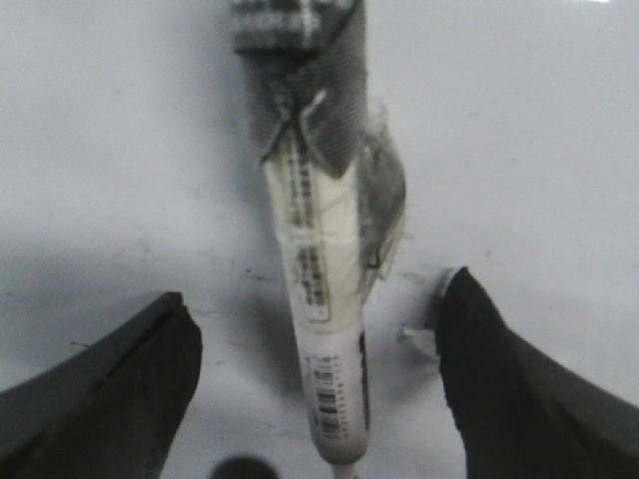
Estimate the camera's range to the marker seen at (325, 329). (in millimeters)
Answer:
Roughly 110 millimeters.
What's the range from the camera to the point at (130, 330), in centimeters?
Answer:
It's roughly 10 centimeters from the lens.
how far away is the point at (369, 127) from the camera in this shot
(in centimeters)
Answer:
Roughly 12 centimeters.
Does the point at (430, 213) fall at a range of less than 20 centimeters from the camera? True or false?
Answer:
True.
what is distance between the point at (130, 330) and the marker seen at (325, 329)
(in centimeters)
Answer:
Roughly 4 centimeters.
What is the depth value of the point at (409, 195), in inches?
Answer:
I'd estimate 5 inches.
